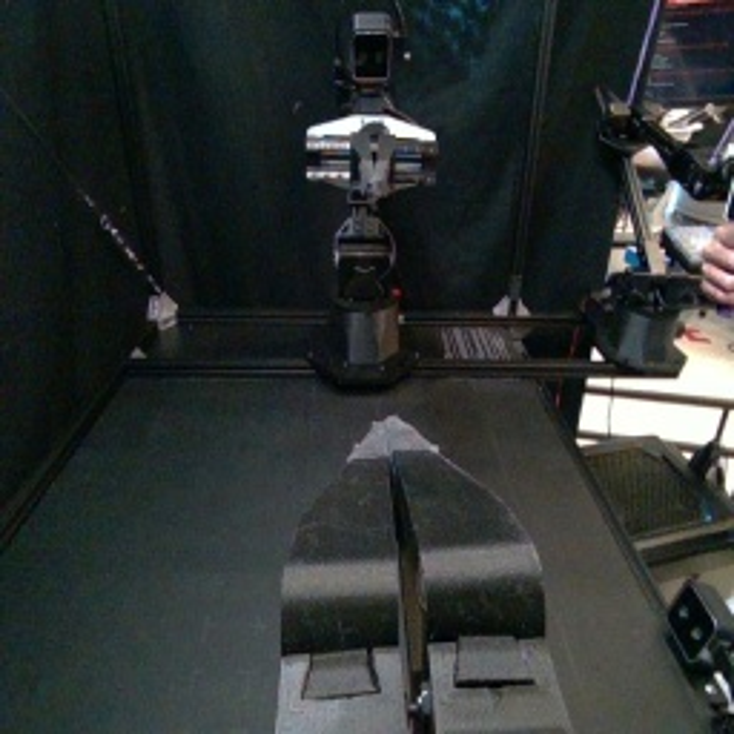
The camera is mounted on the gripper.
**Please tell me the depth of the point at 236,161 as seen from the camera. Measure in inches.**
35.0 inches

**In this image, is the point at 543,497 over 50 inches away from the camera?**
no

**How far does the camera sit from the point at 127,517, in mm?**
560 millimeters

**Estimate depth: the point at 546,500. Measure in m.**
0.594 meters

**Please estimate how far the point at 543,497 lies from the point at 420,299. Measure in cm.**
47.9 centimeters

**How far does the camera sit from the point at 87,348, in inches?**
28.6 inches

